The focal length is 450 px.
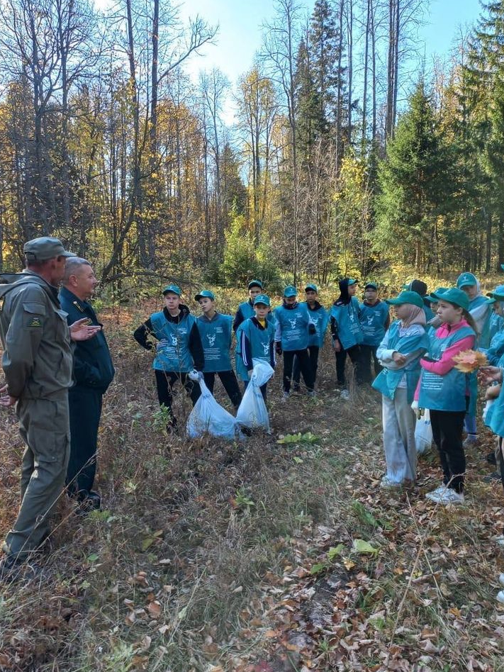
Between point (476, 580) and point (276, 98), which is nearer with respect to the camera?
point (476, 580)

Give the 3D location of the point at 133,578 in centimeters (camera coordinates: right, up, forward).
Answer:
(-87, -177, 326)

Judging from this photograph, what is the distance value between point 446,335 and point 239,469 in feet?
8.45

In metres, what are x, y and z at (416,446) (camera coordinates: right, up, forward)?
(1.73, -1.17, 4.75)

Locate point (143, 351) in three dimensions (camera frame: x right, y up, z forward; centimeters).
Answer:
(-207, -30, 844)

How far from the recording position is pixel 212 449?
17.1ft

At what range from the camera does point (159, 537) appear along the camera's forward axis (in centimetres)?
377

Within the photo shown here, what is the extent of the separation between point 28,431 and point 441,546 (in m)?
3.25

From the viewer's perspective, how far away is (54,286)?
3.38 m

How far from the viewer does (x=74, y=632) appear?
2.73m

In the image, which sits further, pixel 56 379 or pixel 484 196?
pixel 484 196

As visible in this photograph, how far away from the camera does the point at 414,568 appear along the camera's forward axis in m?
3.08

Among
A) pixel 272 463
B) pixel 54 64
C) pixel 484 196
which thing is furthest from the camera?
pixel 484 196

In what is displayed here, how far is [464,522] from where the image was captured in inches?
148

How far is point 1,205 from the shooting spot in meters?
9.43

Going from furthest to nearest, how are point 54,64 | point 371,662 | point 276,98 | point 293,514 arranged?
point 276,98
point 54,64
point 293,514
point 371,662

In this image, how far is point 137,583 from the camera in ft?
10.7

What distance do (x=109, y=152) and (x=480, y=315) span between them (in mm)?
10599

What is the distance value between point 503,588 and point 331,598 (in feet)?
3.84

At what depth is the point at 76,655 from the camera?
2631 mm

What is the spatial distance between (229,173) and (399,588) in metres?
33.9

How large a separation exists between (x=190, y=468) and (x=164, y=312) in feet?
6.67

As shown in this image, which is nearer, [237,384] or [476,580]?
[476,580]
